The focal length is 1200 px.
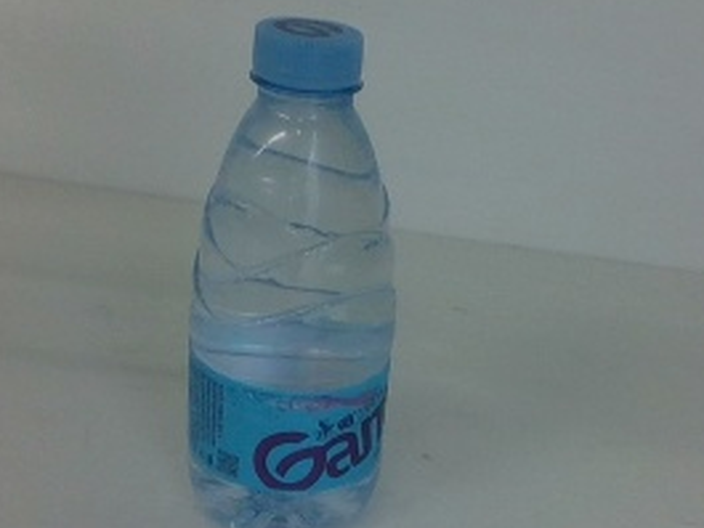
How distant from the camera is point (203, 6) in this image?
63.8 cm

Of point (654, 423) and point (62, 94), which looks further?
point (62, 94)

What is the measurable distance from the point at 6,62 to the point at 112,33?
0.063 metres

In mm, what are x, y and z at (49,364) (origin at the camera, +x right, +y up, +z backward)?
(-126, -42, -506)

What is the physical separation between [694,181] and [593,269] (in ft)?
0.231

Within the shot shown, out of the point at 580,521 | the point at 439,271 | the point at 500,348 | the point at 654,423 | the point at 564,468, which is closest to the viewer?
the point at 580,521

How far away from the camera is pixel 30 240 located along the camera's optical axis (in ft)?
2.014

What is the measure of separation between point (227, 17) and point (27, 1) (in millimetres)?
106

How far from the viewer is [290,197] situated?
359 mm

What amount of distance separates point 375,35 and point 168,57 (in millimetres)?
112

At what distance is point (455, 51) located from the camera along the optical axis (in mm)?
628

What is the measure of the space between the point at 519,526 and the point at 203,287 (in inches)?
5.88

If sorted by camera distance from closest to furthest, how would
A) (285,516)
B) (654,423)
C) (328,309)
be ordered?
(328,309), (285,516), (654,423)

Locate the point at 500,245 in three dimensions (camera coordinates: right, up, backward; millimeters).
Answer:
(83, 10, -669)

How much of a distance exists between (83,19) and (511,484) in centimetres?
35.1

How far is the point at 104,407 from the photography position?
48.1cm

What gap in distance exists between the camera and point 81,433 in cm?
46.1

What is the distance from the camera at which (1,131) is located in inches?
26.86

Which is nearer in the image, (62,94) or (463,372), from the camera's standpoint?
(463,372)

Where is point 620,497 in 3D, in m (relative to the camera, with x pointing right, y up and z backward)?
(0.104, -0.090, -0.457)

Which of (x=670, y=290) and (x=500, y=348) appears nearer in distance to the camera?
(x=500, y=348)

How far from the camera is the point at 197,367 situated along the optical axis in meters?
0.388

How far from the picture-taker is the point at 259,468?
0.386m
